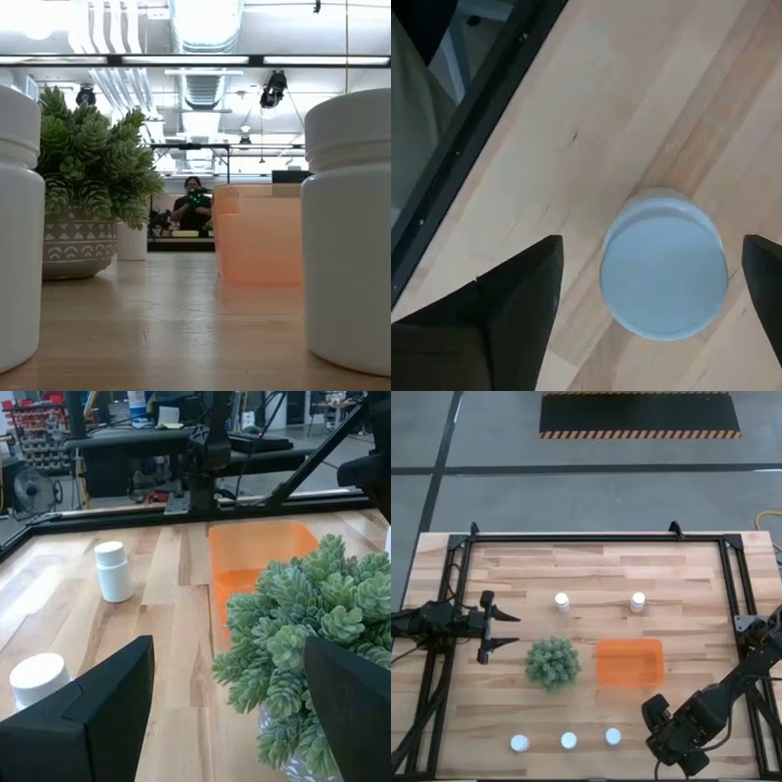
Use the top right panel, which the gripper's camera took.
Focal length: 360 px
Q: What's the distance between the gripper's fingertips and the pill bottle located at (662, 278), in centimeters?
A: 1.4 cm
